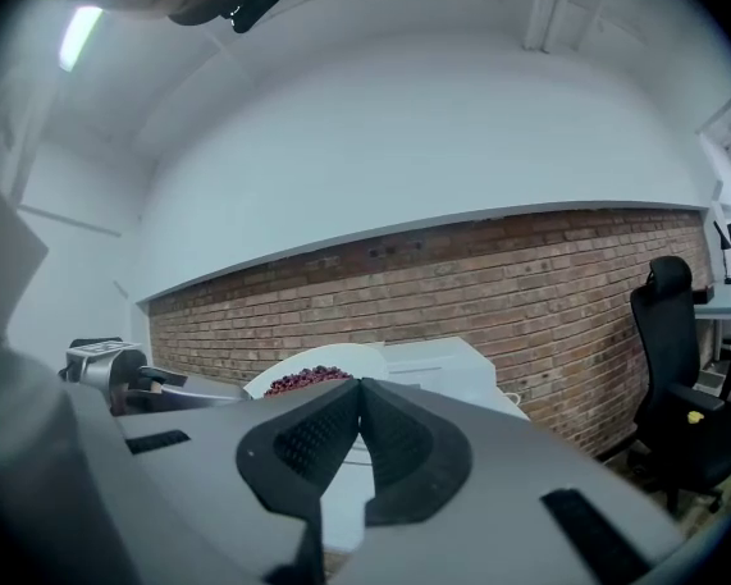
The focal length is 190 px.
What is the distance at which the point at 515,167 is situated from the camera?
1.801 ft

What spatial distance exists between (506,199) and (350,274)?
0.681 metres

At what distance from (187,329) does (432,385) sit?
1620mm

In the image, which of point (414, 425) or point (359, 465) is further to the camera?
point (359, 465)

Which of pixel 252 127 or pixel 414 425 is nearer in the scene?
pixel 414 425

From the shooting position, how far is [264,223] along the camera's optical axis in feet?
2.554

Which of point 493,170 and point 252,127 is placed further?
point 252,127

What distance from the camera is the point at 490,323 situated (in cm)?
68.4

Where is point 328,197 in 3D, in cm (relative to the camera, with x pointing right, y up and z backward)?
(-14.7, 37.3, -70.9)

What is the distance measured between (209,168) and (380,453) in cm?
154.0

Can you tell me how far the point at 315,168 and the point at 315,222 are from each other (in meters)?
0.250

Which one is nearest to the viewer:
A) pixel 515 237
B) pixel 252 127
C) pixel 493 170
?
pixel 493 170

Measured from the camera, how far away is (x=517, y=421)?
55mm

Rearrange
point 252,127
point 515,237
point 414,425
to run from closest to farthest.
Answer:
point 414,425
point 515,237
point 252,127

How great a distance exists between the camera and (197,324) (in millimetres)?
1075

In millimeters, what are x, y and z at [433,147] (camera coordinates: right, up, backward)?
(262, 554, -615)

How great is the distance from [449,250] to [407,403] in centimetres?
76.1

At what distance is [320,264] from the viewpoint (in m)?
0.863

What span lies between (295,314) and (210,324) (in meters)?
0.678

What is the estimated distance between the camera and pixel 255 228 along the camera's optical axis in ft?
2.592

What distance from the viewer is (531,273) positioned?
0.649m

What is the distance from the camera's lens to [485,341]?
0.685 metres

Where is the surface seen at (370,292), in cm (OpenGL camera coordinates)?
(2.1, 0.0, -80.4)
